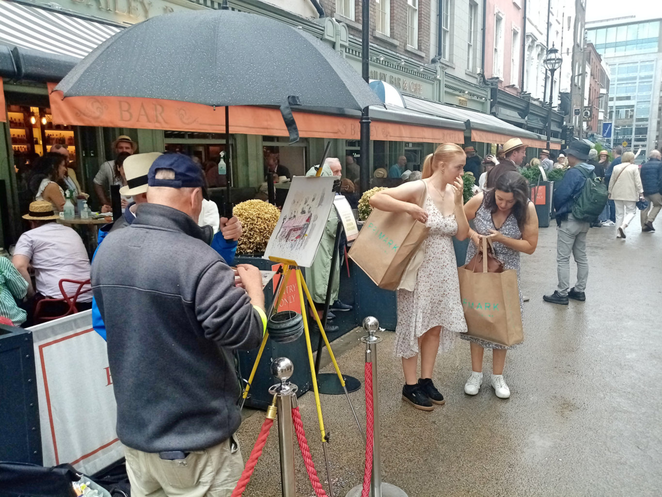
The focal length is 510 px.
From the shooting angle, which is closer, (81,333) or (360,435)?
(81,333)

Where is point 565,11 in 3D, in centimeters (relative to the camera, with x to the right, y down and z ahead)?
(1589, -1602, 3478)

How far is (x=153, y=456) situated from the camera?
5.87 ft

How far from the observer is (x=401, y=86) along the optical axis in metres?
14.3

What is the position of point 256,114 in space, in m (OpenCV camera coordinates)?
(-0.84, -1.50, 5.74)

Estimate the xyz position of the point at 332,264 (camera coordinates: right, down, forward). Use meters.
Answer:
(0.01, 0.11, 3.37)

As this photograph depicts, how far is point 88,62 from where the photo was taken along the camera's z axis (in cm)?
250

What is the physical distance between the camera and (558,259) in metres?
6.62

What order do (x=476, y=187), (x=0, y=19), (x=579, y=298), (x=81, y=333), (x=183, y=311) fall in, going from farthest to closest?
(x=476, y=187) → (x=579, y=298) → (x=0, y=19) → (x=81, y=333) → (x=183, y=311)

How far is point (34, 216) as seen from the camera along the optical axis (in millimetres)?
4461

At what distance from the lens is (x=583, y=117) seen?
43.3 meters

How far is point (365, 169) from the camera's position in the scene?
680cm

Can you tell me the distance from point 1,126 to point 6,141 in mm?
205

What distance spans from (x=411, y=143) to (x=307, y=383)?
14.1 metres

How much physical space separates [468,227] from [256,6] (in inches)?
273

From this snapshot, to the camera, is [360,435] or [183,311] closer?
[183,311]

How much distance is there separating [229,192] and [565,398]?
9.98 ft

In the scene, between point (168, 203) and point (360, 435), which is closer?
point (168, 203)

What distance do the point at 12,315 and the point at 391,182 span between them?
8536mm

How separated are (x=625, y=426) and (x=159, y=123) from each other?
460 centimetres

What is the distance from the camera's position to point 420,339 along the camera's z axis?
12.6 feet

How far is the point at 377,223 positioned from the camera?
3.68m

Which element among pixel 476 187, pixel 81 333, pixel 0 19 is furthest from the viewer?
pixel 476 187
